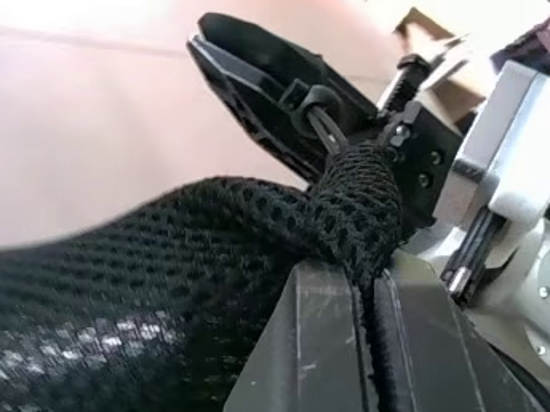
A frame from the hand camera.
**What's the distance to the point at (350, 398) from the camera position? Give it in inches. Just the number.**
2.4

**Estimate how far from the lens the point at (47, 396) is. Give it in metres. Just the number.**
0.112

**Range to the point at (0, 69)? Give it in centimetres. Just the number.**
28.1

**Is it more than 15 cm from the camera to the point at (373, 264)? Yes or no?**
no

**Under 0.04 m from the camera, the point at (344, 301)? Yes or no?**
no

